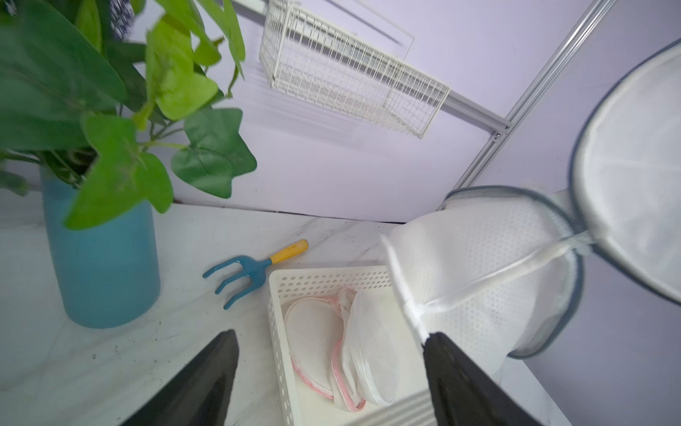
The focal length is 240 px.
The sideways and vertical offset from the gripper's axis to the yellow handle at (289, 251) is 9.5 centimeters left and 21.4 centimeters down.
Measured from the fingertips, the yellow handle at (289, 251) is 42.2 centimeters away.
